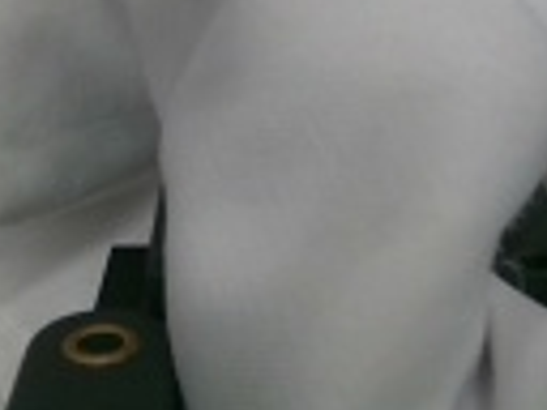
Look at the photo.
<question>At what distance from the camera does point (190, 356) appear?</question>
<answer>Somewhere near 75 mm.</answer>
<question>Please verify whether the lens is less than 100 mm from point (459, 343).</question>
<answer>yes</answer>
<question>Give the depth of point (467, 143) relative to the camera.</question>
<answer>Around 69 mm.</answer>
